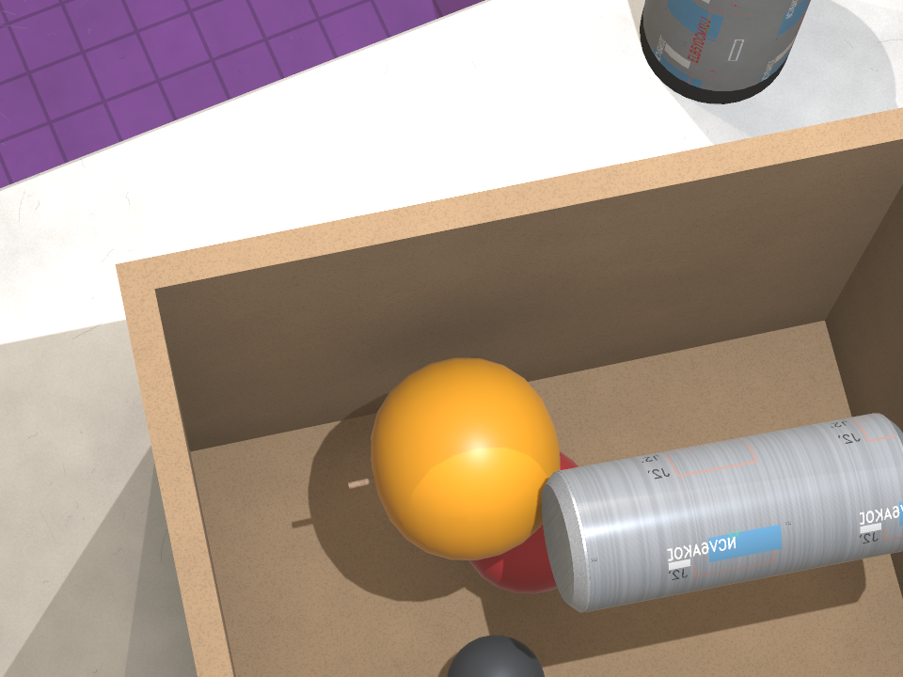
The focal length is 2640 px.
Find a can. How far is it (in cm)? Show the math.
Location: (724, 511)
Edge pixels: (715, 442), (741, 581)
Span in pixels = sqrt((741 - 715)**2 + (581 - 442)**2) = 141 px
Physical span ~ 5.2 cm
Depth = focal length * physical span / span in pixels = 2640 * 5.2 / 141 = 97.4 cm
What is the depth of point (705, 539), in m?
0.960
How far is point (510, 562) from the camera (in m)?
1.049
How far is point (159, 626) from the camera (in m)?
1.088
